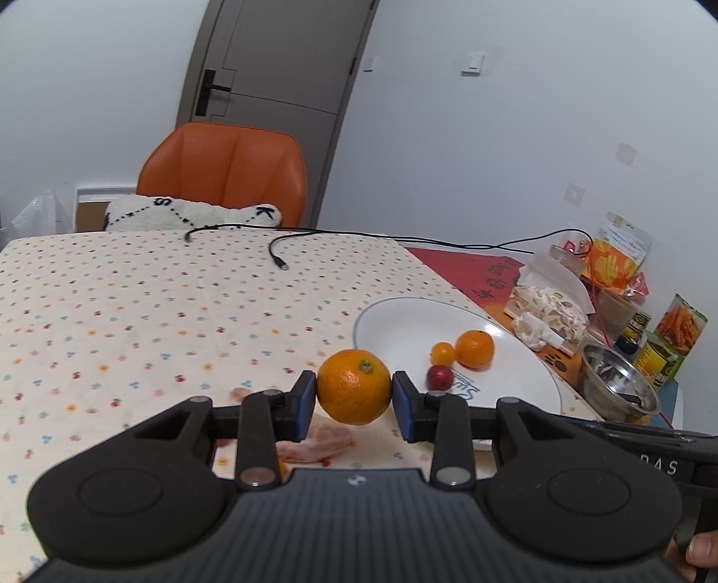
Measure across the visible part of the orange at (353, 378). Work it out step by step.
Real span ≈ 3.5 cm
Edges: (353, 349), (353, 424)
Apparent span = 424 - 349 = 75 px
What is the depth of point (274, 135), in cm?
85.2
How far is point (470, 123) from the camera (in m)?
1.019
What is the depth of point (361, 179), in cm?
156.6
